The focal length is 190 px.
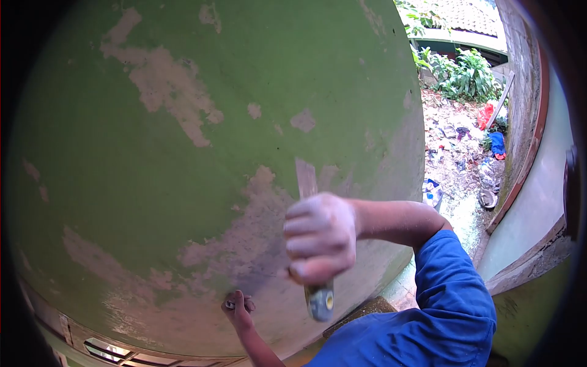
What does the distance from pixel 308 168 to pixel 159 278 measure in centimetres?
33.8

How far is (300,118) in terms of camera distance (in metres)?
0.263

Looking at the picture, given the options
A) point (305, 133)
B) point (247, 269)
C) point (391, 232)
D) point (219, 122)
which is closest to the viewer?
point (219, 122)

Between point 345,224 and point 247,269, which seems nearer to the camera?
point 345,224

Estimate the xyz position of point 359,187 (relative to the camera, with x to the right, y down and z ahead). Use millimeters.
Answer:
(156, -13, 413)

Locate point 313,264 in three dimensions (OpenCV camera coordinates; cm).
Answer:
(1.9, 6.2, 15.3)

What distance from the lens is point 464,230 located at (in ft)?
4.061

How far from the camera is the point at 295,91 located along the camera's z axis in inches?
9.31

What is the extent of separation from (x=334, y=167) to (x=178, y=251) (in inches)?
12.56

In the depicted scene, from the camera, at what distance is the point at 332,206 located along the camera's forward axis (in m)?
0.189

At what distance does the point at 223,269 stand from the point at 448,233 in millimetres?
423

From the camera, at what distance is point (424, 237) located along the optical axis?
0.254 metres

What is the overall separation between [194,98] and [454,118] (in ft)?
11.325

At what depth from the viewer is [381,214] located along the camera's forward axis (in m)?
0.233

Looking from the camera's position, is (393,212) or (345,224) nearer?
(345,224)

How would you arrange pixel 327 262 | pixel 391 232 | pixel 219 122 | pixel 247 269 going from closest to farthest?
pixel 327 262
pixel 219 122
pixel 391 232
pixel 247 269

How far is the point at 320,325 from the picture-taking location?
0.942 metres

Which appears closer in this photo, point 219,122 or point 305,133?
point 219,122

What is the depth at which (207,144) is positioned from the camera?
21.7 centimetres

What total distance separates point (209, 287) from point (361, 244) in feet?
1.587

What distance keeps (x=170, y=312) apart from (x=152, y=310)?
4.7 cm

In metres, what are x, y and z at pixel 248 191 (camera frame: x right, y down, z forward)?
(-0.067, -0.002, 0.282)

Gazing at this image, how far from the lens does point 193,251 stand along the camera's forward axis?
281 mm
